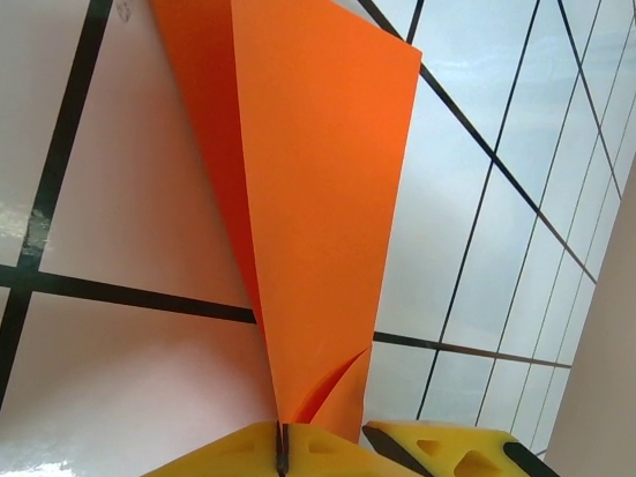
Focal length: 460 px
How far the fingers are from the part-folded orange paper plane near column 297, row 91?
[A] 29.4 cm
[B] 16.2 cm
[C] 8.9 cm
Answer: C
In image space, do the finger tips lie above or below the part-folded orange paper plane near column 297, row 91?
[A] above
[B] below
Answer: B
